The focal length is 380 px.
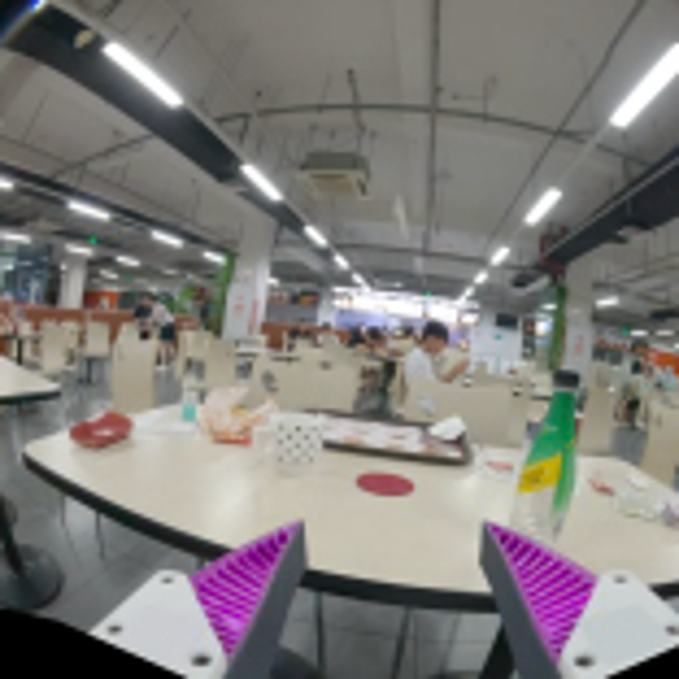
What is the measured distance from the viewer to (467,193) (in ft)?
17.333

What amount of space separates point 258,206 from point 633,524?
5978mm

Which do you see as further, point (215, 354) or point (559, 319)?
point (559, 319)

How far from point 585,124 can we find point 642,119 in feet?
2.217

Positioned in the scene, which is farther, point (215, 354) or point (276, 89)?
point (276, 89)

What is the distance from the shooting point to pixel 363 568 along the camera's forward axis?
31.8cm

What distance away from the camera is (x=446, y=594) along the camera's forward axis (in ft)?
0.922

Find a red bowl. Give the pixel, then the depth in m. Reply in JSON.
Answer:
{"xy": [393, 480], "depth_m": 0.567}

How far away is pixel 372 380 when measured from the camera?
4779mm

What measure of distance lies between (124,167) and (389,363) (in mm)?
5434

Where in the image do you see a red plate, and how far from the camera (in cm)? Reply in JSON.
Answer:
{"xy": [102, 428], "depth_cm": 55.1}

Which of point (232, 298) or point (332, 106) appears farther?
point (232, 298)

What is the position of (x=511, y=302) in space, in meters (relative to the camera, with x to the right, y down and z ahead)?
(3.635, -0.871, 7.558)

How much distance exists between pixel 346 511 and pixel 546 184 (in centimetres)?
532.9

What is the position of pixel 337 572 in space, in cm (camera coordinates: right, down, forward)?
(-0.9, 21.5, 30.9)

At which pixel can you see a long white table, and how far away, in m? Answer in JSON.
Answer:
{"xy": [346, 524], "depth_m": 0.412}

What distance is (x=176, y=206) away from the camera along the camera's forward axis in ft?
22.612

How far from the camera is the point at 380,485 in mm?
543

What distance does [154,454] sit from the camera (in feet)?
1.827

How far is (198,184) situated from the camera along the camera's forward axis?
5966 mm
